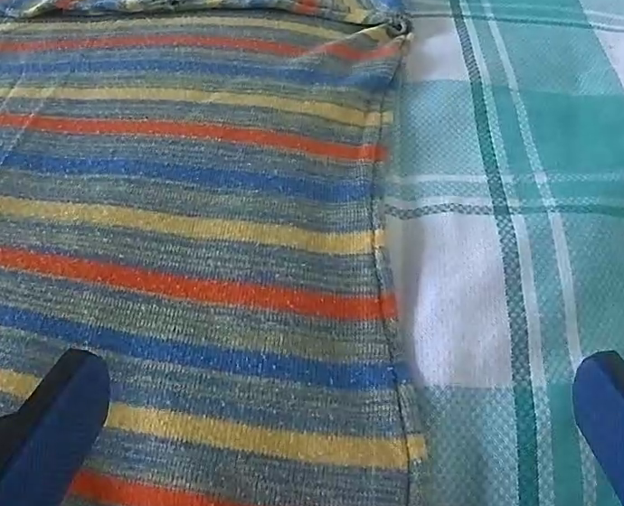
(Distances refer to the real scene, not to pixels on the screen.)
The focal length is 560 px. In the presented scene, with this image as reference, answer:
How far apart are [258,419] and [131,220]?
0.096 meters

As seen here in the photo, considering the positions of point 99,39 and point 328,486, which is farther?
point 99,39

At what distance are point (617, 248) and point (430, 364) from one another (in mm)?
97

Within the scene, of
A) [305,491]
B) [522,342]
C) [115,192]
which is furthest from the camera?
[115,192]

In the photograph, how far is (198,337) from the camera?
184 mm

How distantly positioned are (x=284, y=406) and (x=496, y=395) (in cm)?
6.7

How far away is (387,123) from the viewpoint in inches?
10.00

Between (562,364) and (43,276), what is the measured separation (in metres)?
0.189

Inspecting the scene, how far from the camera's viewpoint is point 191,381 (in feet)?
0.572

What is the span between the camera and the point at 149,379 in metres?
0.174

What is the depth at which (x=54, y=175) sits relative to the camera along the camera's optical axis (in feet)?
0.748

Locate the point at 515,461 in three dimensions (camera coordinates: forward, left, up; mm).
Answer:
(156, -61, -66)

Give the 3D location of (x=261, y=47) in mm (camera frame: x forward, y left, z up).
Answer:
(293, 29, 113)

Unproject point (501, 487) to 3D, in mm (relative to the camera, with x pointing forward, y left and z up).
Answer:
(152, -56, -72)

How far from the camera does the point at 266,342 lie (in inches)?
7.24

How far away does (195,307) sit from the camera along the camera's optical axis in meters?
0.192

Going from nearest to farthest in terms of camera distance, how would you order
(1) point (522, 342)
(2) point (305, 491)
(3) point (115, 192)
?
(2) point (305, 491) → (1) point (522, 342) → (3) point (115, 192)

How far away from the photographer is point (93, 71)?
0.279m

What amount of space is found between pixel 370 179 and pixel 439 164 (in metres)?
0.033

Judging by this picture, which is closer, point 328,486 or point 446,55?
point 328,486

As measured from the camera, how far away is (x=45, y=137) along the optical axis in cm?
24.5

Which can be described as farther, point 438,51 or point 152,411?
point 438,51
